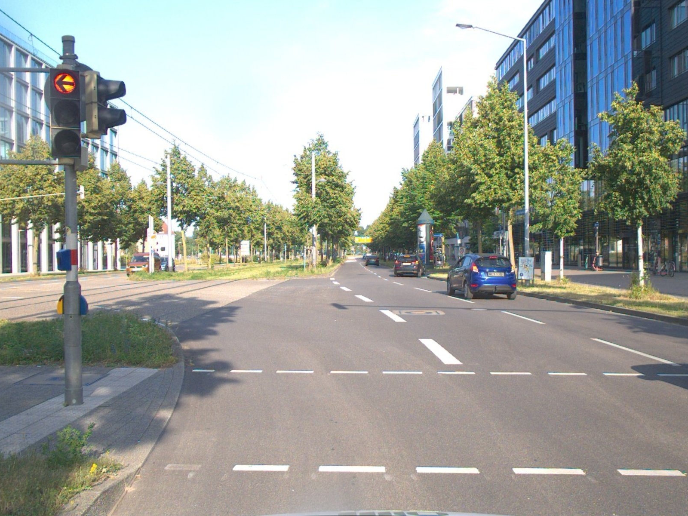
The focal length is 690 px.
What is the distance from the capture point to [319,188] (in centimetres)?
5758

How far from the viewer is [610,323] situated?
15022mm

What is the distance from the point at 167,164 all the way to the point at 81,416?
162ft

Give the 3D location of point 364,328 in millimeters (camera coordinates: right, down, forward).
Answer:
(405, 1336, 13784)

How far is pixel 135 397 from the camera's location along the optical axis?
7226 millimetres

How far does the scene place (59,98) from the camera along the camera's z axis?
658 cm

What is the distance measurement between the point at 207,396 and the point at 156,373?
1677 mm

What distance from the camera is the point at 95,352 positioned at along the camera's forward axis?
9492 millimetres

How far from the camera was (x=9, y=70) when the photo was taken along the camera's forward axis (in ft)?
22.3

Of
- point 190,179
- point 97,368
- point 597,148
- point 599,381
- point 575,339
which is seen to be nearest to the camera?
point 599,381

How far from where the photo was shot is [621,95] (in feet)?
70.8

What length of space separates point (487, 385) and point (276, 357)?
3.35 meters

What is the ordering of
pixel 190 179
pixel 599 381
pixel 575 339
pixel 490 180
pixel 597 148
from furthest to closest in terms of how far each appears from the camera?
1. pixel 190 179
2. pixel 490 180
3. pixel 597 148
4. pixel 575 339
5. pixel 599 381

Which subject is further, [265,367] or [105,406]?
[265,367]

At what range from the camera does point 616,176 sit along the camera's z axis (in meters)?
21.3

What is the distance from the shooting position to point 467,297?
22974 millimetres

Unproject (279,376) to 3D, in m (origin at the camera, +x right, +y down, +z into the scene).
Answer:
(-0.81, 1.40, 8.66)

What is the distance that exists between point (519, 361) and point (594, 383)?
163cm

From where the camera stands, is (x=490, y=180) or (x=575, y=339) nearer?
(x=575, y=339)

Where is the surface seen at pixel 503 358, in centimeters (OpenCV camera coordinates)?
(230, 138, 997)

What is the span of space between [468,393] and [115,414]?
3645 mm

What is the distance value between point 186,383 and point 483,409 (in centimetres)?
351

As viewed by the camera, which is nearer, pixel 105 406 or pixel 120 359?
pixel 105 406
